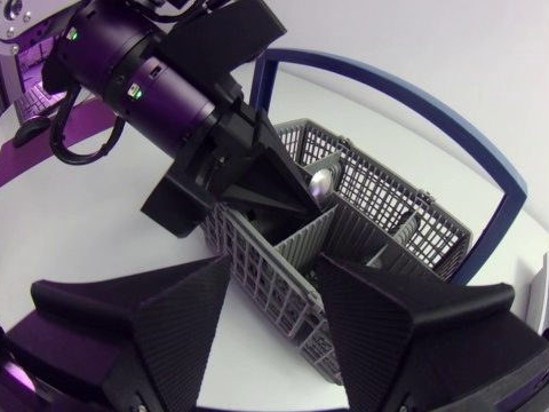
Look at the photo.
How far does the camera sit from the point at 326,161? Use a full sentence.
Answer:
Relative to the camera, the point at 326,161 sits at a depth of 9.9 inches.
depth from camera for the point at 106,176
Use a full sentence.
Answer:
In camera coordinates, the point at 106,176 has a depth of 14.0 inches.
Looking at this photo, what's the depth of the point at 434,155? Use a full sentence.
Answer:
From the lens, the point at 434,155 is about 19.9 inches away.
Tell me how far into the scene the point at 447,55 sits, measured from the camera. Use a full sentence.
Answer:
The point at 447,55 has a depth from the camera of 16.3 inches.
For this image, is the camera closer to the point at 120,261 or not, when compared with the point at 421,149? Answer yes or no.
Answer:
Yes
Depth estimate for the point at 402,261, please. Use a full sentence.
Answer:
The point at 402,261 is at a depth of 7.3 inches.
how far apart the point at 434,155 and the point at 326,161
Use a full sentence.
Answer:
The straight-line distance between the point at 434,155 and the point at 326,161 is 16.0 inches.
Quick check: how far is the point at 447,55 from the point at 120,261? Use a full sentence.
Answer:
As the crow flies, the point at 447,55 to the point at 120,261 is 28.0 inches.
